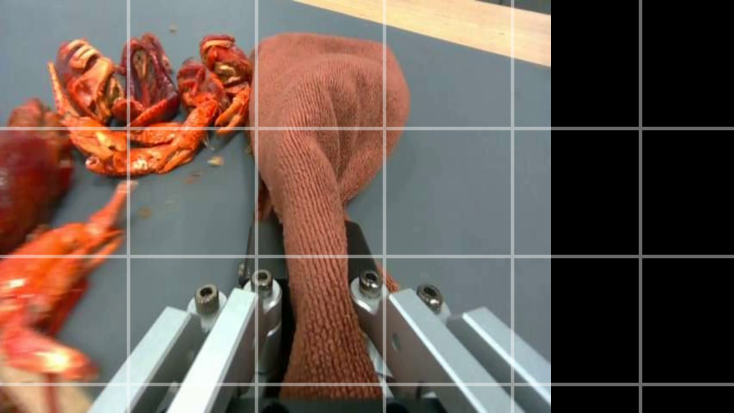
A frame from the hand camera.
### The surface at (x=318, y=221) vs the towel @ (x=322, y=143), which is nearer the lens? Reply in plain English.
the surface at (x=318, y=221)

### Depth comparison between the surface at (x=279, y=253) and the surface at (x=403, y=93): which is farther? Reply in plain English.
the surface at (x=403, y=93)

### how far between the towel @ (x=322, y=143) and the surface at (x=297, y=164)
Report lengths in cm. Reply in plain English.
Around 1.8 centimetres, point to point.

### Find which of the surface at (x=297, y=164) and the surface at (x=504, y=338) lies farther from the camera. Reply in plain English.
The farther one is the surface at (x=297, y=164).

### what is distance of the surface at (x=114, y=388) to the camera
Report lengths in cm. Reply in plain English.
Close to 6.1 centimetres.

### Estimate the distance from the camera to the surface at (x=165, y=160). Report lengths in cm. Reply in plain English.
16.9 centimetres or so.

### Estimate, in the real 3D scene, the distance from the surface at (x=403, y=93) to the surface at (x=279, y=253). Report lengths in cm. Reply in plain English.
My estimate is 10.1 centimetres.

